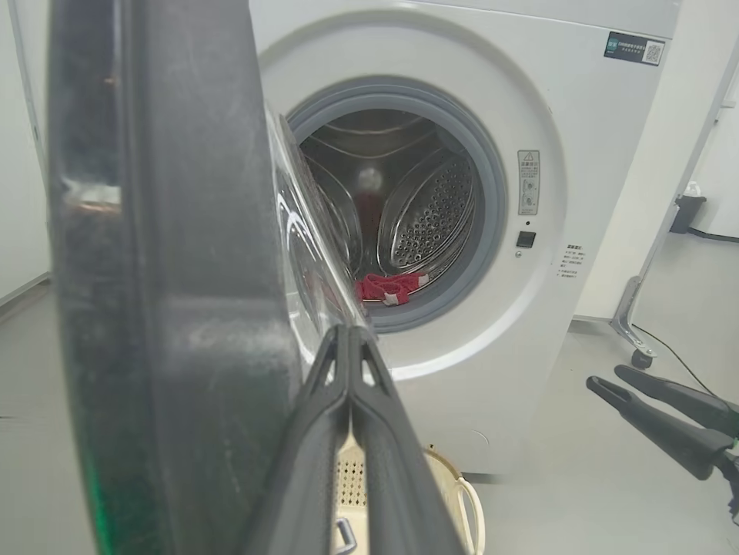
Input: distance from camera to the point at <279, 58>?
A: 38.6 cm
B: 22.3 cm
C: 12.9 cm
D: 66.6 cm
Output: A
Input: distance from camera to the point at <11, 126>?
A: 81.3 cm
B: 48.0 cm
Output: A
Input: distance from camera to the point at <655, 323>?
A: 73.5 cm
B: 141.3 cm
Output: B
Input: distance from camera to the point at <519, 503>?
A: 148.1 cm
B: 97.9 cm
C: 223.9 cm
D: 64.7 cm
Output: D
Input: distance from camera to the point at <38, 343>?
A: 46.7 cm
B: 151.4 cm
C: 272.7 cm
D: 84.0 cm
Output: D
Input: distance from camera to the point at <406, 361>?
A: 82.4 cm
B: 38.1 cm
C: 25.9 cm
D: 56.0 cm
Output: D
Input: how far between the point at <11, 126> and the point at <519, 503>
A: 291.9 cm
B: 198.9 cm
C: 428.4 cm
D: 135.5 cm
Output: D
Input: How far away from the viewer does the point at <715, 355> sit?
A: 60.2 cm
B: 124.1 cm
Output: B
